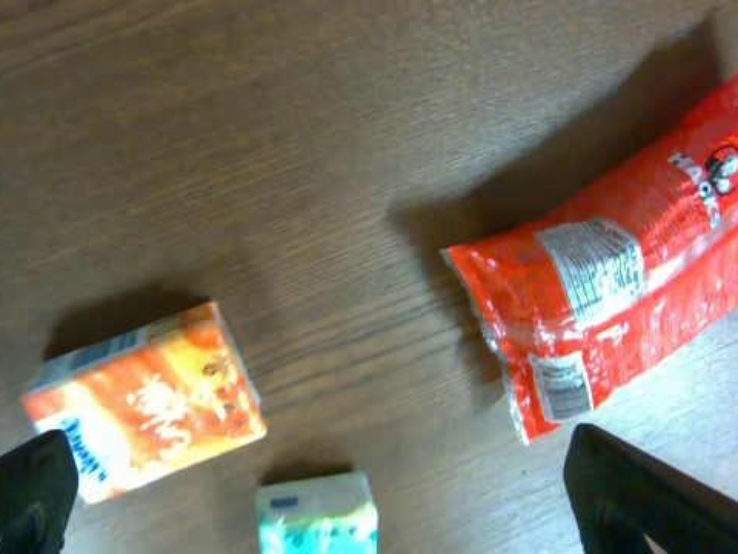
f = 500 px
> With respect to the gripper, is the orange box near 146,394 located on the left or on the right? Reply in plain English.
Relative to the gripper, the orange box near 146,394 is on the left.
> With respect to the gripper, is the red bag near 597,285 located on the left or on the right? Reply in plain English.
Relative to the gripper, the red bag near 597,285 is on the right.
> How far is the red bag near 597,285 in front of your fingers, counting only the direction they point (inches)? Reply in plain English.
Depth-wise, along the approach, the red bag near 597,285 lies in front of the fingers by 3.7 in.
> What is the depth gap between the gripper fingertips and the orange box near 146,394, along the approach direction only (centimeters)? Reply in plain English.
Projected onto the approach axis, the distance from the fingertips to the orange box near 146,394 comes to 7.3 cm.
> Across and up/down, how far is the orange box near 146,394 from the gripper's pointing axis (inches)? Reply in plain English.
To center the orange box near 146,394 on the tool axis, the gripper moves 2.5 in to the left and 1.8 in down.
